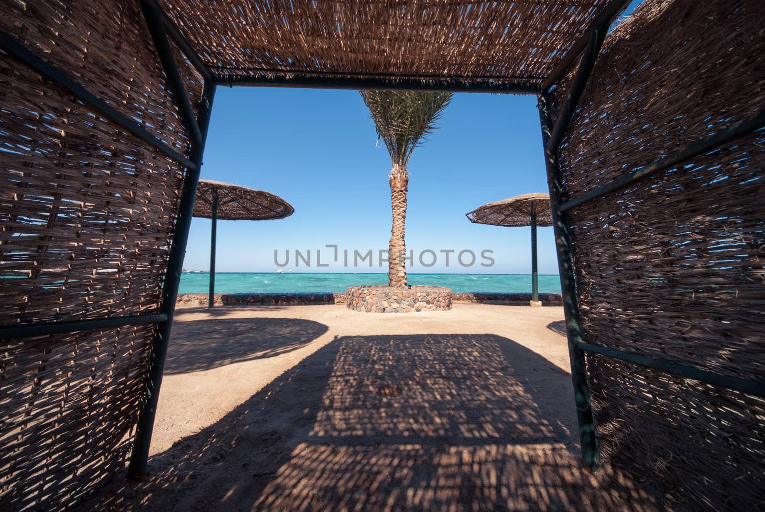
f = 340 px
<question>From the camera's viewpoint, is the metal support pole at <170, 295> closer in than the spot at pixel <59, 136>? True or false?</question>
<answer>False.</answer>
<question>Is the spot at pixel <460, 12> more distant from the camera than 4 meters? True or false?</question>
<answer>False.</answer>
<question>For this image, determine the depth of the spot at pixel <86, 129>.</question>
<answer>1.44 meters.</answer>
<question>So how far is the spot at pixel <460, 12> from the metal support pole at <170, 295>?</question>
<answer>1.94 meters.</answer>
